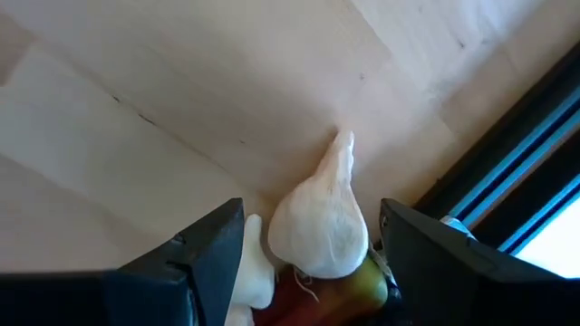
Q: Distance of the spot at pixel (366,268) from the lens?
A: Looks like 149 millimeters.
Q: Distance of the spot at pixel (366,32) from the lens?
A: Looks like 135 millimeters.
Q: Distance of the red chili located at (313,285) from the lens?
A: Looks like 151 millimeters.
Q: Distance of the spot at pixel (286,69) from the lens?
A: Looks like 133 millimeters.
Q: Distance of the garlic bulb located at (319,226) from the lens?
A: Looks like 126 millimeters.
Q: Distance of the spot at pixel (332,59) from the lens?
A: Looks like 136 millimeters.
